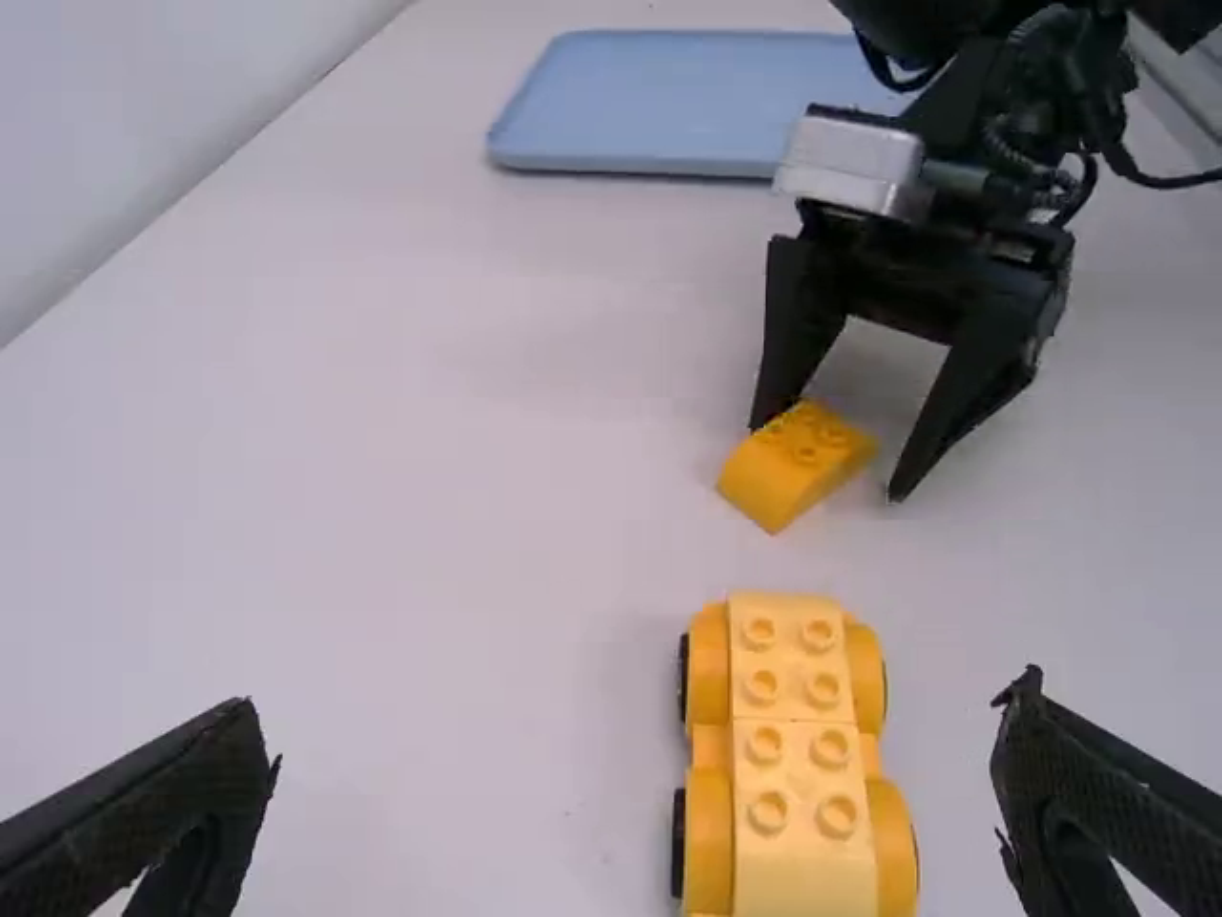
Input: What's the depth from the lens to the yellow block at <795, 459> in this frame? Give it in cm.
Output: It's about 28.0 cm away.
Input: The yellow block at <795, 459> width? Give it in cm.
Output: 3.4 cm or so.
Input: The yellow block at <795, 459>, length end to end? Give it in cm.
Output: Roughly 5.3 cm.
